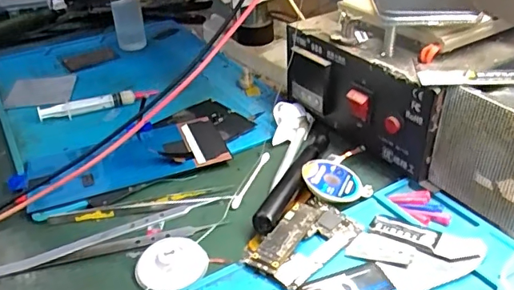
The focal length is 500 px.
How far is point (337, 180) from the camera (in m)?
0.370
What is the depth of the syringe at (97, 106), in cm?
49.4
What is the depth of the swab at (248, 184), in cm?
39.1
